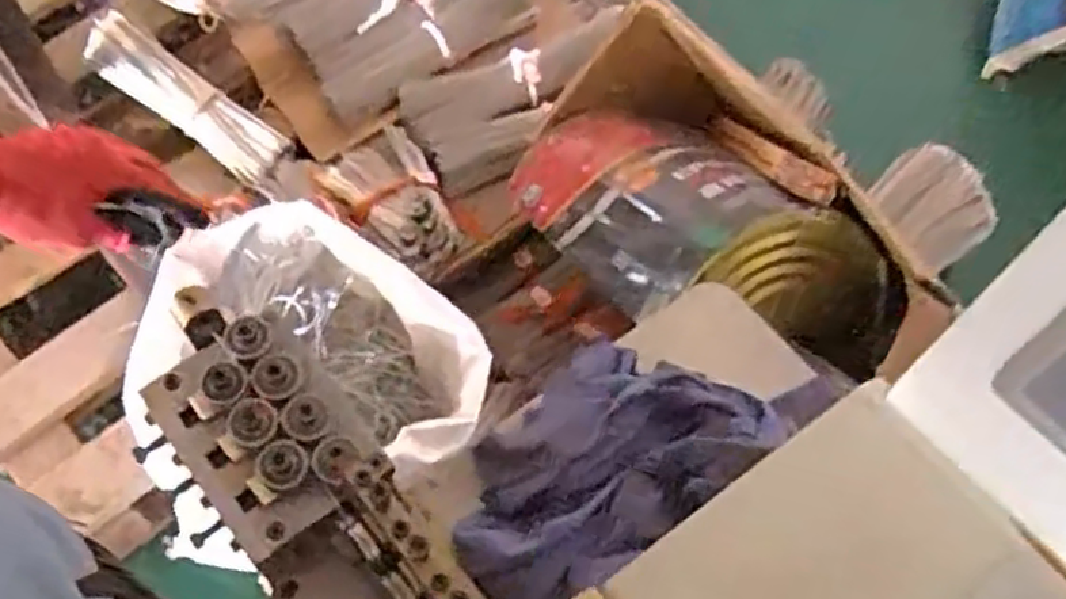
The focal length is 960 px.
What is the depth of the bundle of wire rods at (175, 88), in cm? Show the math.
Endpoints: (88, 26), (277, 168)
True size ≈ 32.6 cm
Size in pixels = √((277 - 88)² + (168 - 26)²) = 236 px
Depth = focal length · true size / size in pixels = 960 · 32.6 / 236 = 132.6 cm
